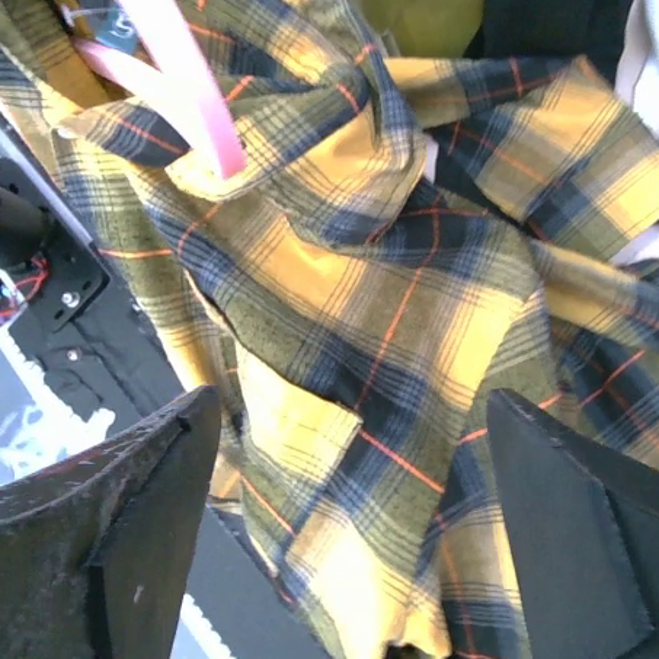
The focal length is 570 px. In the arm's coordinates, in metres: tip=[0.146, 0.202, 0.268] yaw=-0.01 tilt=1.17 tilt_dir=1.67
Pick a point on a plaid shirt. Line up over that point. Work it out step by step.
Plaid shirt: pixel (355, 296)
Spot straight below the gripper: (419, 426)
Gap right in the image ≈ -0.030 m
Gap up in the image ≈ 0.063 m
Image right, in the arm's axes = (cos(yaw), sin(yaw)) = (cos(-0.01), sin(-0.01)) = (1.000, -0.010)
Image up, in the arm's axes = (-sin(yaw), cos(yaw)) = (0.010, 1.000)
Move = gap right × image right + gap up × image up = -0.030 × (1.000, -0.010) + 0.063 × (0.010, 1.000) = (-0.029, 0.063) m
New position = tip + move = (0.146, 0.202) + (-0.029, 0.063) = (0.117, 0.265) m
Distance to move = √((-0.029)² + 0.063²) = 0.069 m
Lined up before the move (within 0.02 m)? 0.069 ≥ 0.02, so no
